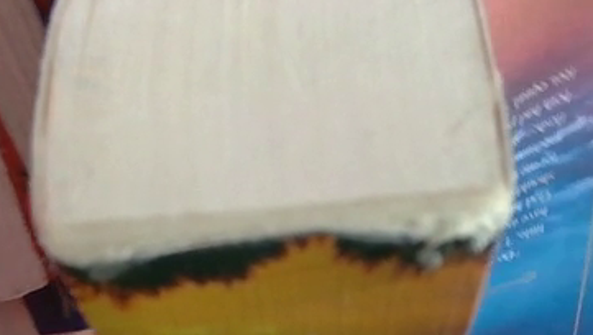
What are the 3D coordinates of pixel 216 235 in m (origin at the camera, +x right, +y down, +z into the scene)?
(-0.004, 0.004, 0.039)

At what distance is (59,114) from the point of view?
0.145 feet

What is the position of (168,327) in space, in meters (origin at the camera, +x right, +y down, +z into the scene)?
(-0.008, 0.010, 0.046)

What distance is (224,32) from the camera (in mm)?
46

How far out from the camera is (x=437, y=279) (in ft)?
0.141

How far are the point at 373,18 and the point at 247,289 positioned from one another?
0.063 feet

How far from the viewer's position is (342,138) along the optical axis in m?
0.042

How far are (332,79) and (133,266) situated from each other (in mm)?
16

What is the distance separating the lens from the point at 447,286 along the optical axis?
0.143ft

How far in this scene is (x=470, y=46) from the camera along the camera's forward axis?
1.80 inches

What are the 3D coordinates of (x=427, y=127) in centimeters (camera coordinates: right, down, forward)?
(0.8, -0.2, 4.2)

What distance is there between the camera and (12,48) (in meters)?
0.217

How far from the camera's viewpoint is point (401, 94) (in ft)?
0.143

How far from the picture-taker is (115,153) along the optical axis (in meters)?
0.042

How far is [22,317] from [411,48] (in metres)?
0.224
